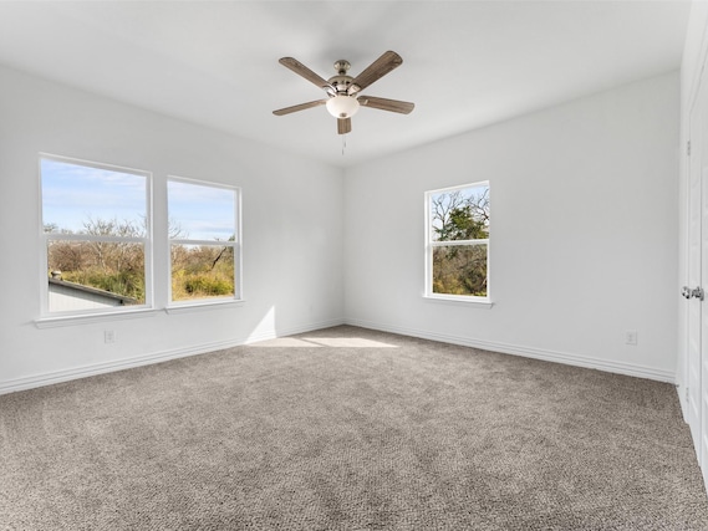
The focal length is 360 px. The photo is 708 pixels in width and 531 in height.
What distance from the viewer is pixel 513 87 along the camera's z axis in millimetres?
3250

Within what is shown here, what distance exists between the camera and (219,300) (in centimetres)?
439

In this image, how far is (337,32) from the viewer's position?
2462 mm

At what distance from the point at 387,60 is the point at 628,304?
9.65ft

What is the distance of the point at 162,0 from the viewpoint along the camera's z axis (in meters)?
2.16

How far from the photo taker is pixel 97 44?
2.57 meters

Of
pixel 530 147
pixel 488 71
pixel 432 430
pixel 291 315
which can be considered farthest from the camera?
pixel 291 315

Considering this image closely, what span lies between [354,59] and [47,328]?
11.1ft

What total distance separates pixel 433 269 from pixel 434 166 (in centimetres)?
135

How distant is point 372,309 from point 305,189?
2047 mm

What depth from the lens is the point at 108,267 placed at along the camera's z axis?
139 inches

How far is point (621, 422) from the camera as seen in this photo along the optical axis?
233 cm

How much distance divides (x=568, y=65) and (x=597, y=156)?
0.95m

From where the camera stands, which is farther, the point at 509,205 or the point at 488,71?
the point at 509,205

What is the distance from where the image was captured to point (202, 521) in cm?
146

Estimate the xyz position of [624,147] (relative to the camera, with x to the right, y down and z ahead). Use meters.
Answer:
(2.40, -1.05, 3.25)

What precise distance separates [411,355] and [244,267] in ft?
7.56

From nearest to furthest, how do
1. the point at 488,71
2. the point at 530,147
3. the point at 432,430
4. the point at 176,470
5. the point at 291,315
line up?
the point at 176,470
the point at 432,430
the point at 488,71
the point at 530,147
the point at 291,315

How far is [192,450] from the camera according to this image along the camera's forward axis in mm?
2022

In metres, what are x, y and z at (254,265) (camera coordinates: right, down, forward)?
(-1.29, 0.00, 4.70)

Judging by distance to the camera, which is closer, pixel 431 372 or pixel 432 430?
pixel 432 430

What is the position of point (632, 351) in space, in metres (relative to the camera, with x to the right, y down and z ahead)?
(2.47, 0.76, 3.23)

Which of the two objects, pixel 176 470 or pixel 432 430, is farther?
pixel 432 430
